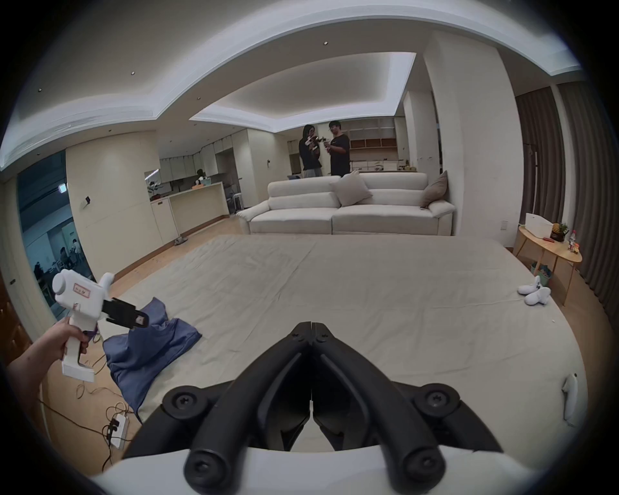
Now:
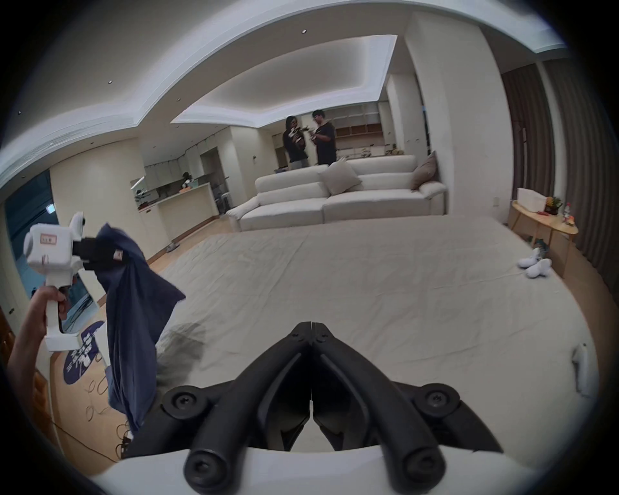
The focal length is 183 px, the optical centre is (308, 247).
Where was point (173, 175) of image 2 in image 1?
[187, 171]
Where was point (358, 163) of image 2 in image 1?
[370, 177]
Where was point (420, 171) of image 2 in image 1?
[431, 190]
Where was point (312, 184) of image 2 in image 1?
[323, 193]
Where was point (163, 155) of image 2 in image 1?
[179, 150]
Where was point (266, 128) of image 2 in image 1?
[282, 134]
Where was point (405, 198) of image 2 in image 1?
[414, 216]
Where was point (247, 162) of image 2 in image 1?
[261, 165]
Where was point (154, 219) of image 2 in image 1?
[165, 212]
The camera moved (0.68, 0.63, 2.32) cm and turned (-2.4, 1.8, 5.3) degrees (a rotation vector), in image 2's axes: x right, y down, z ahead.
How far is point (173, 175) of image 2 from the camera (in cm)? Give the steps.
Match in image 1: (187, 171)
Lens distortion: too large to triangulate
Estimated depth ≈ 512.3 cm
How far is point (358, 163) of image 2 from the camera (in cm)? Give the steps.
Match in image 1: (370, 177)
Lens distortion: too large to triangulate
Estimated depth ≈ 218.9 cm
